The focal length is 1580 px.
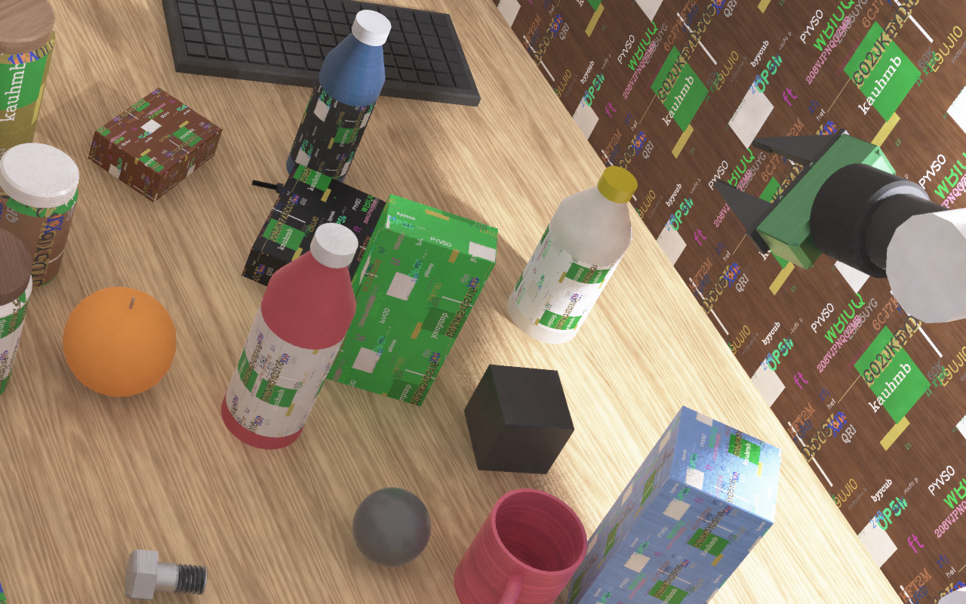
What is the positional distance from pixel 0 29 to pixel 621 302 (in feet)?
1.920

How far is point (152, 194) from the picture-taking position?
1300mm

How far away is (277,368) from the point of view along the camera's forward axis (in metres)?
1.112

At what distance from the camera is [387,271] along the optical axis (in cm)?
115.8

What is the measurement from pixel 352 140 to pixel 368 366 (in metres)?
0.227

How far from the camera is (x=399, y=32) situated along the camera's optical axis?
5.137ft

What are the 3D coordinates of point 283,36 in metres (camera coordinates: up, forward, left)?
(0.250, 1.494, 0.188)

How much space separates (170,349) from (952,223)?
0.544m

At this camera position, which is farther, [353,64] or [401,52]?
[401,52]

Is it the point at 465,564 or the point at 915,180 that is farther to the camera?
the point at 915,180

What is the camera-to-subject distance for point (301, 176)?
52.91 inches

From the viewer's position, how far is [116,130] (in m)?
1.301

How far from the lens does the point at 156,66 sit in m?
1.425

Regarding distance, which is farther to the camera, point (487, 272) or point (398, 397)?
point (398, 397)

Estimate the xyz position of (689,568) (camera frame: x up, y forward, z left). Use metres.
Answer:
(-0.183, 1.087, -0.142)

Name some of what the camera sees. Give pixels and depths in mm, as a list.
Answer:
- box (682, 518): 1057 mm

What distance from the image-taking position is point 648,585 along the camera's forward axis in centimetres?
110.7

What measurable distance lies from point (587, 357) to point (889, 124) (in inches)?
12.56
